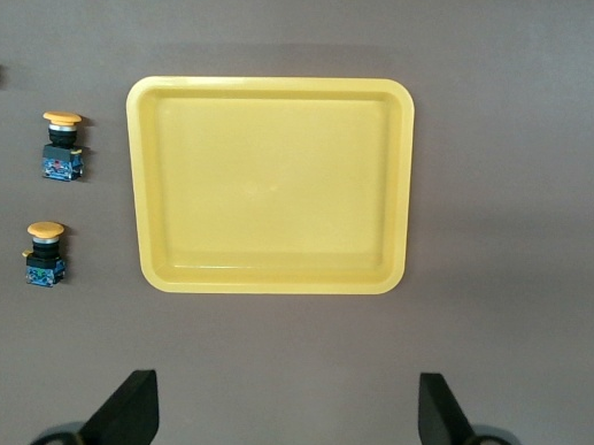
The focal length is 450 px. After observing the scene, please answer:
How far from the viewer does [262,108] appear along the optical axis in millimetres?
540

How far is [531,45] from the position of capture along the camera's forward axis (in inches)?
19.74

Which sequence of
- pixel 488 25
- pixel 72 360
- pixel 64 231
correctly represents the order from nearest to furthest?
1. pixel 488 25
2. pixel 64 231
3. pixel 72 360

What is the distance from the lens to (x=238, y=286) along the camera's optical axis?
1.870ft

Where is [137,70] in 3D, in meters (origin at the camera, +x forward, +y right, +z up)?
(0.539, -0.190, 0.181)

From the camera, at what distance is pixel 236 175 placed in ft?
1.843

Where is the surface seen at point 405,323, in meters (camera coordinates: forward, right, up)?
(0.595, 0.147, -0.137)

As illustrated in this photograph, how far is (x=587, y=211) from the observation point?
1.779 ft

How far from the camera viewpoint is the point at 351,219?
0.566 meters

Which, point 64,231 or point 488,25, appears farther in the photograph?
point 64,231

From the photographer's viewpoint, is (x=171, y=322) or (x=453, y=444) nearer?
(x=453, y=444)

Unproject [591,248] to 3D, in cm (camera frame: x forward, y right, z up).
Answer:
(55.3, 38.3, -3.5)

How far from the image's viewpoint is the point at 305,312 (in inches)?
23.57

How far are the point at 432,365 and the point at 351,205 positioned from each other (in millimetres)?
255

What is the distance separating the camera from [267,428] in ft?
2.120

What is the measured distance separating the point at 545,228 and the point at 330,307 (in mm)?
297

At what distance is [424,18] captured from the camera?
1.650ft

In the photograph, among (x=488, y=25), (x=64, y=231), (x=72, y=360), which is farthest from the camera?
(x=72, y=360)

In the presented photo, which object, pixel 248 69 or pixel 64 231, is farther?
pixel 64 231

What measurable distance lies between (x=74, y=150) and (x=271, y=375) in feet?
1.270

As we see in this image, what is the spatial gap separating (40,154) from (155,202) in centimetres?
15.5

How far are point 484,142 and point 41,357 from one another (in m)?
0.661

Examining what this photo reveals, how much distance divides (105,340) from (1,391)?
177 mm
